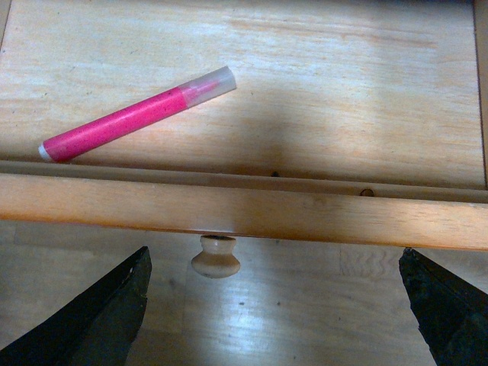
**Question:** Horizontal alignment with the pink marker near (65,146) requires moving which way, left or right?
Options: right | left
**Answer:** left

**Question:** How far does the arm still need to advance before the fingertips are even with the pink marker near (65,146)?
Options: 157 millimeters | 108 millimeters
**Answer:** 108 millimeters

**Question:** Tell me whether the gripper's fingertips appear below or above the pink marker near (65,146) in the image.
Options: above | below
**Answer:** below

